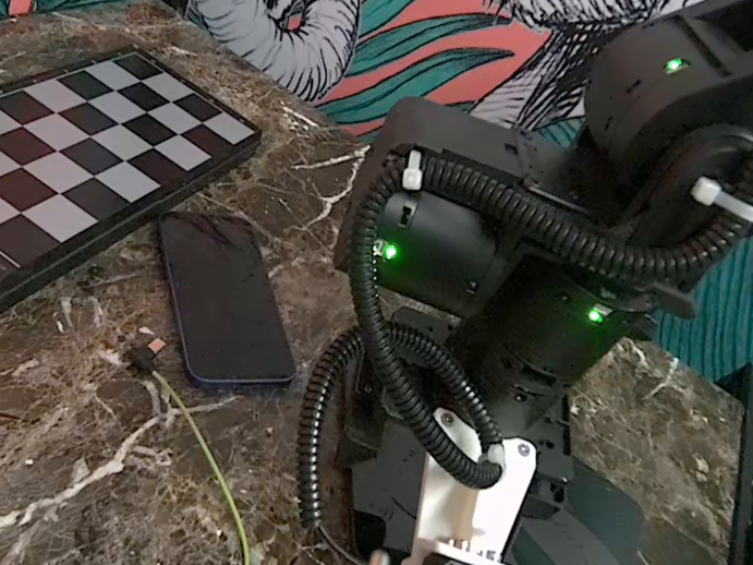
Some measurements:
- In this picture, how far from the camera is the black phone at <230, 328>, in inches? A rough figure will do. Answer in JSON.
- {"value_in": 19}
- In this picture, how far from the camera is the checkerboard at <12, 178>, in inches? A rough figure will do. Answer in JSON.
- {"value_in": 18}
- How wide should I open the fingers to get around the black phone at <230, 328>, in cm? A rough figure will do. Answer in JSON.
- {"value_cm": 7}
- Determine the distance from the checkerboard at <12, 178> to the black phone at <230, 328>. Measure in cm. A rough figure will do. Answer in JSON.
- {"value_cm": 16}
